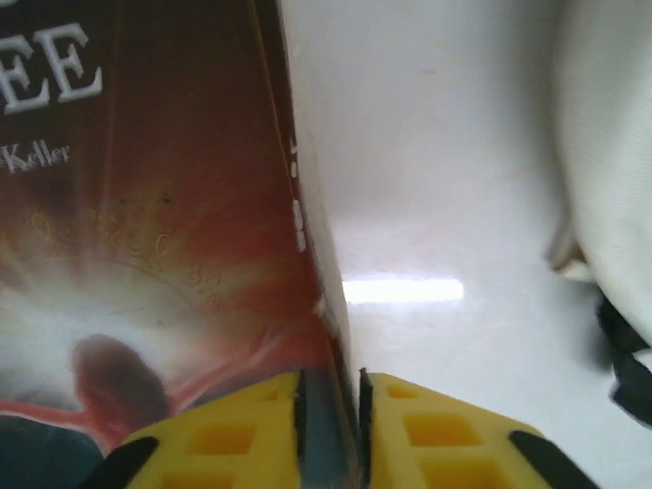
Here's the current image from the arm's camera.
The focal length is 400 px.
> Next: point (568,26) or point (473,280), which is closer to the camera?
Point (568,26)
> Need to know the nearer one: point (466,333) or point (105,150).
Point (105,150)
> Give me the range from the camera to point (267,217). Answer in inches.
4.3 inches
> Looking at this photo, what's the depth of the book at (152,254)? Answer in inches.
4.2 inches
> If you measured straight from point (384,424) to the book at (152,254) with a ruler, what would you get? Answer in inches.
2.9 inches
